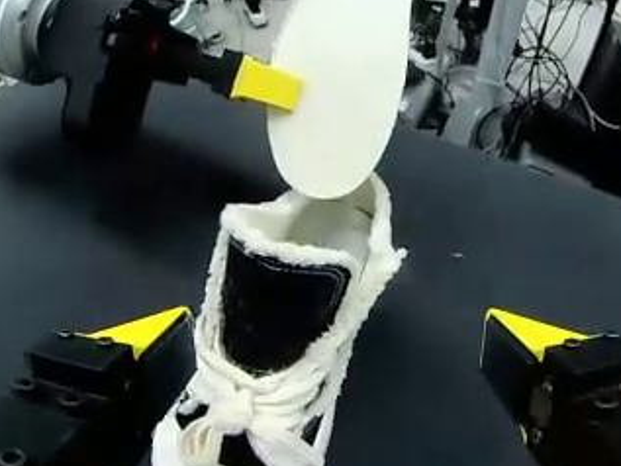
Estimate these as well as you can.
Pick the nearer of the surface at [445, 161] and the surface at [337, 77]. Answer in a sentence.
Of the surface at [445, 161] and the surface at [337, 77], nearest the camera position is the surface at [337, 77].
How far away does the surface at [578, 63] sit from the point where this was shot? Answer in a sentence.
From where the picture was taken, the surface at [578, 63] is about 1928 mm away.
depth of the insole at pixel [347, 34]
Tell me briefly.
The depth of the insole at pixel [347, 34] is 223 mm.
